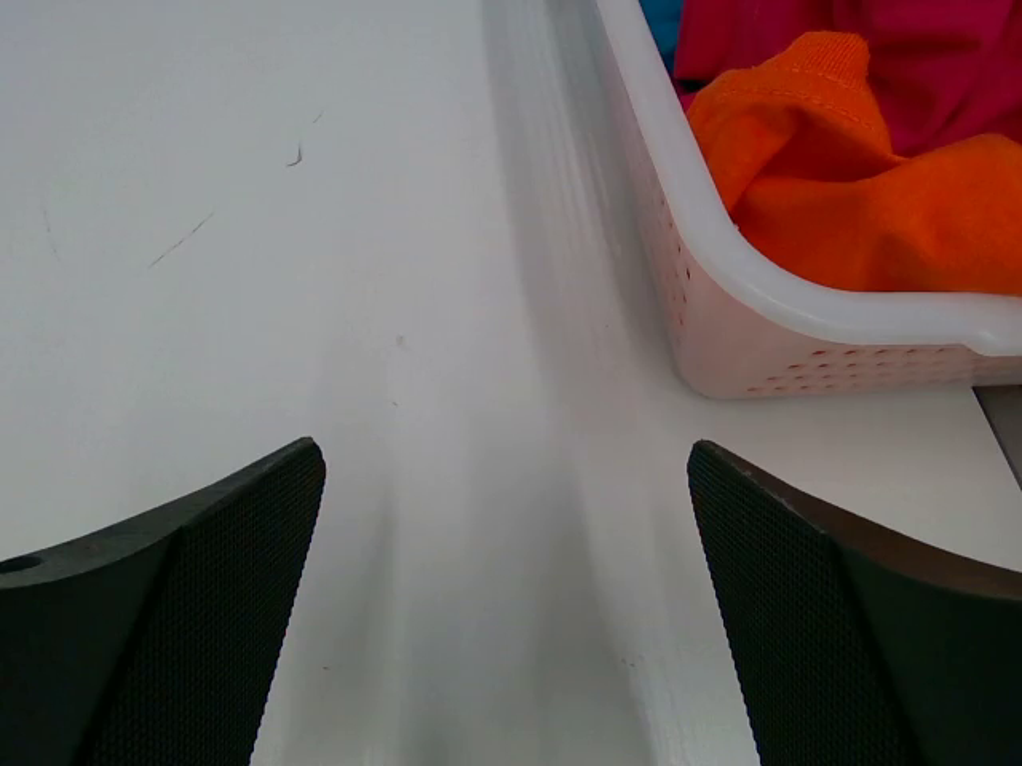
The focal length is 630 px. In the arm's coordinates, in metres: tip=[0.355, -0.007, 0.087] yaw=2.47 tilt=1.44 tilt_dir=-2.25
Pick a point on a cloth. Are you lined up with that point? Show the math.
Cloth: at (853, 216)
Going straight down, the gripper lands at: (494, 549)
Offset right in the image ≈ 0.082 m
Offset up in the image ≈ 0.049 m
Image right, in the arm's axes = (cos(yaw), sin(yaw)) = (cos(2.47), sin(2.47)) = (-0.783, 0.622)
Image up, in the arm's axes = (-sin(yaw), cos(yaw)) = (-0.622, -0.783)
Move = offset right × image right + offset up × image up = 0.082 × (-0.783, 0.622) + 0.049 × (-0.622, -0.783) = (-0.095, 0.013) m
Goal = tip + move = (0.355, -0.007) + (-0.095, 0.013) = (0.260, 0.006) m
Distance to move = √((-0.095)² + 0.013²) = 0.096 m
Lined up (within 0.02 m)? 0.096 ≥ 0.02, so no
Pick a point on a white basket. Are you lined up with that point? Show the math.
White basket: at (736, 334)
Going straight down, the gripper lands at: (494, 549)
Offset right in the image ≈ 0.069 m
Offset up in the image ≈ 0.046 m
Image right, in the arm's axes = (cos(yaw), sin(yaw)) = (cos(2.47), sin(2.47)) = (-0.783, 0.622)
Image up, in the arm's axes = (-sin(yaw), cos(yaw)) = (-0.622, -0.783)
Move = offset right × image right + offset up × image up = 0.069 × (-0.783, 0.622) + 0.046 × (-0.622, -0.783) = (-0.083, 0.007) m
Goal = tip + move = (0.355, -0.007) + (-0.083, 0.007) = (0.272, 0.000) m
Distance to move = √((-0.083)² + 0.007²) = 0.083 m
Lined up (within 0.02 m)? 0.083 ≥ 0.02, so no
